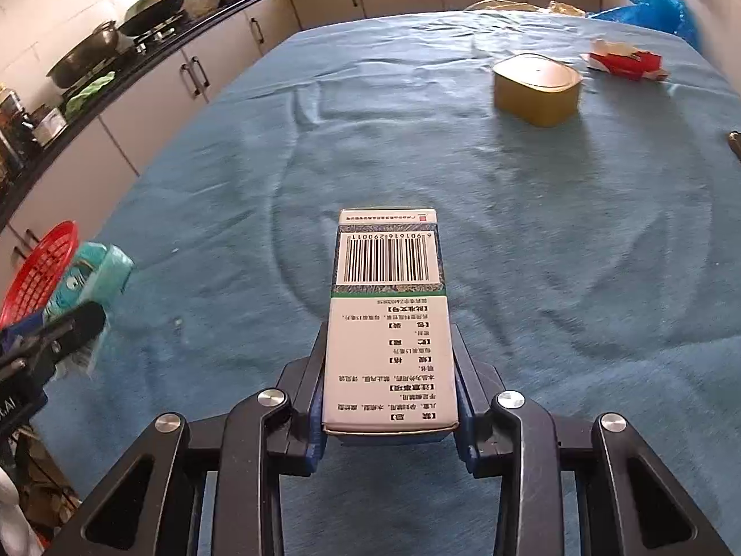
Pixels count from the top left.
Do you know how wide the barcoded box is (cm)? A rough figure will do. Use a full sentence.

A grasp on the barcoded box requires a jaw opening of about 3 cm.

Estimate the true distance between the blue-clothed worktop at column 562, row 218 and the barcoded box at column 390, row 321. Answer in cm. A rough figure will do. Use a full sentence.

Going straight from the blue-clothed worktop to the barcoded box covers 13 cm.

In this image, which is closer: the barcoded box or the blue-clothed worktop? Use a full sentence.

Weighing the barcoded box against the blue-clothed worktop for camera distance, the nearer is the barcoded box.

